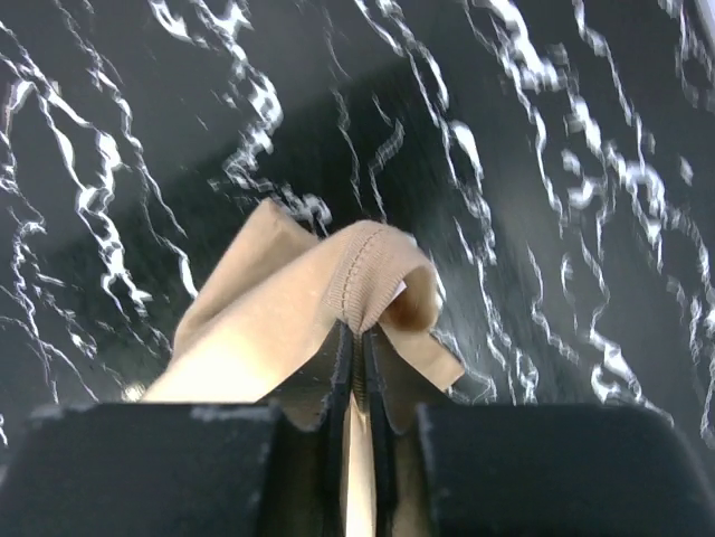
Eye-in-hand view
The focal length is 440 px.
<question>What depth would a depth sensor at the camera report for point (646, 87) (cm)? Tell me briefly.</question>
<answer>About 25.6 centimetres from the camera.</answer>
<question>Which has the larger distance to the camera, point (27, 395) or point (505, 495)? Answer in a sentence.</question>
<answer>It would be point (27, 395).</answer>
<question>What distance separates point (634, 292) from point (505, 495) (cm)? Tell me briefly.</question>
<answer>~29.1 centimetres</answer>
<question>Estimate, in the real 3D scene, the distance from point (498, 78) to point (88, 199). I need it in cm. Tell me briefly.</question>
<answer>Best guess: 26.9 centimetres.</answer>
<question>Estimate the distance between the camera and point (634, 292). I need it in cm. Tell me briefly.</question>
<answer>27.7 centimetres.</answer>
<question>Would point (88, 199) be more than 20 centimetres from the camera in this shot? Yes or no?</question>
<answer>yes</answer>
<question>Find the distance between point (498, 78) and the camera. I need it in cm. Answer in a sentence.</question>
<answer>It's roughly 25.9 centimetres from the lens.</answer>
